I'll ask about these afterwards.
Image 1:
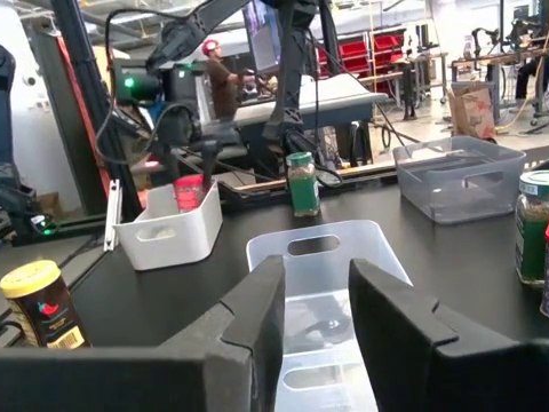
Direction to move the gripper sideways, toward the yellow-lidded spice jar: left.
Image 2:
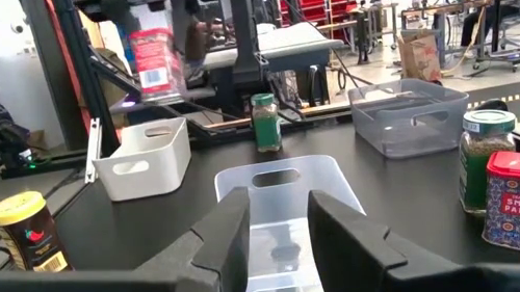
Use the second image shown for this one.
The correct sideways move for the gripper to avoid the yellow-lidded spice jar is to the right.
